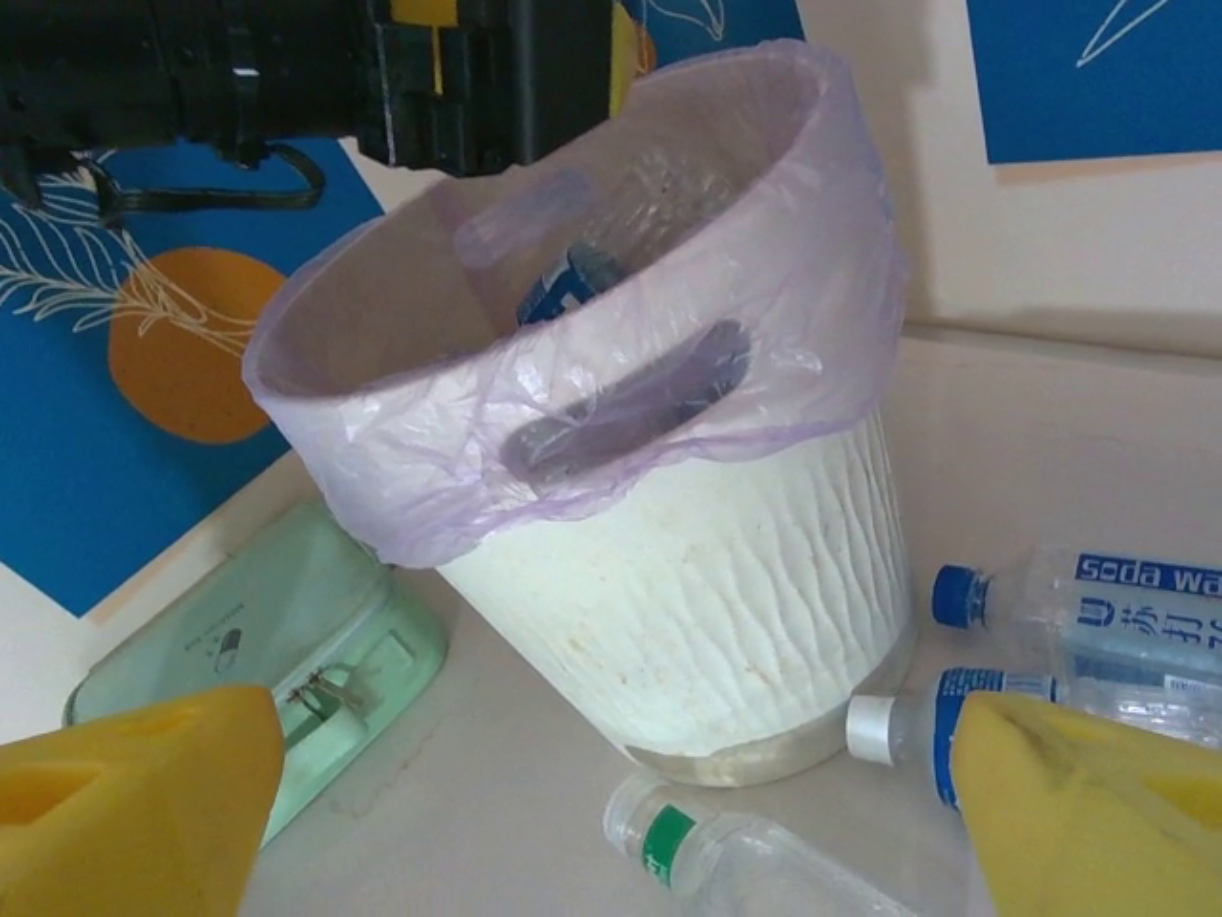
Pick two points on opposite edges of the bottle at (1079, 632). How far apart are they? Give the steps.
Real size ≈ 5.8 cm
Edges: (1072, 676), (1092, 553)
Apparent size = √((1092 − 1072)² + (676 − 553)²) = 125 px
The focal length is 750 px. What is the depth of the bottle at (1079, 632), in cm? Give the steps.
Distance from the camera = focal length × real size / apparent size = 750 × 5.8 / 125 = 34.8 cm
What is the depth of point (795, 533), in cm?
29.1
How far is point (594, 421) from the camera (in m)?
0.21
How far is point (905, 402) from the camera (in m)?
0.57
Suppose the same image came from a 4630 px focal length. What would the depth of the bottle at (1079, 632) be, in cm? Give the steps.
Distance from the camera = focal length × real size / apparent size = 4630 × 5.8 / 125 = 214.8 cm
